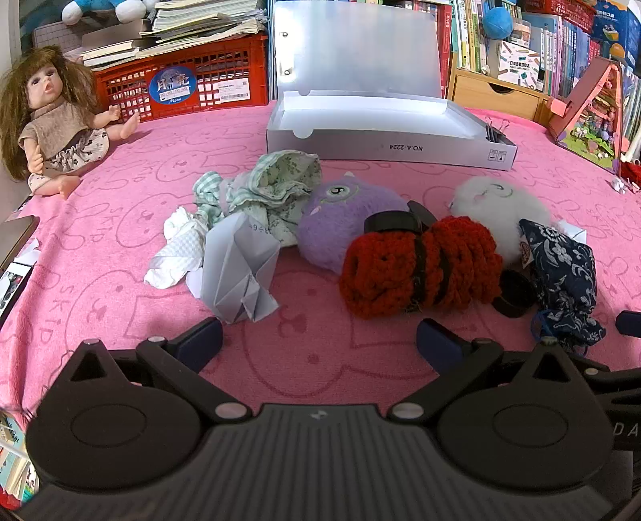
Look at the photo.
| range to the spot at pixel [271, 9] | 40.3 cm. |
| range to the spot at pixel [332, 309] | 16.9 cm. |
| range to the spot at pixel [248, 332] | 15.6 cm. |
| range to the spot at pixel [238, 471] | 4.2 cm. |
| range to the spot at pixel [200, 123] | 44.4 cm. |
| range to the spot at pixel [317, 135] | 29.0 cm. |
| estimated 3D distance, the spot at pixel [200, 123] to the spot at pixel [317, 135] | 26.9 cm. |
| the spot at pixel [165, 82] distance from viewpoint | 46.4 cm. |
